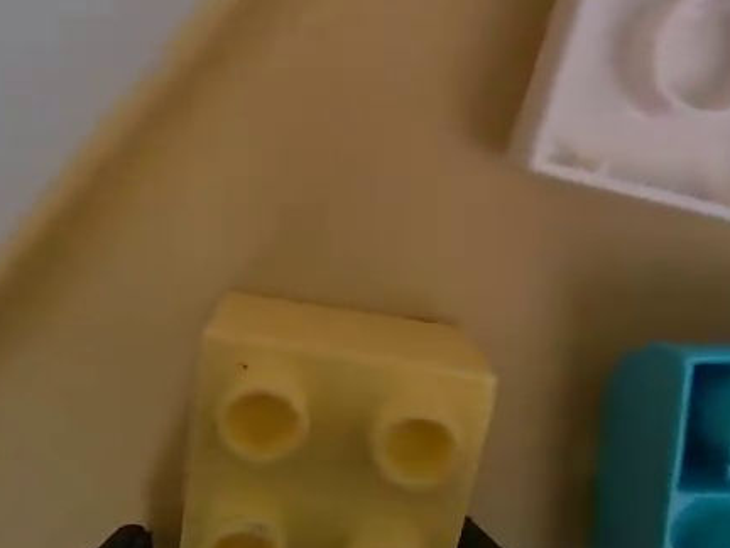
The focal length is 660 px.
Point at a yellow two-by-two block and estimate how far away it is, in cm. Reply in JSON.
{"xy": [335, 464], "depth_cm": 7.2}
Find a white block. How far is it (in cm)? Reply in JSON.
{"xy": [698, 65], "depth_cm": 6.8}
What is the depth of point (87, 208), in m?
0.09
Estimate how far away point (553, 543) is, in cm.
9.6
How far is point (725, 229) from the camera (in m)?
0.08
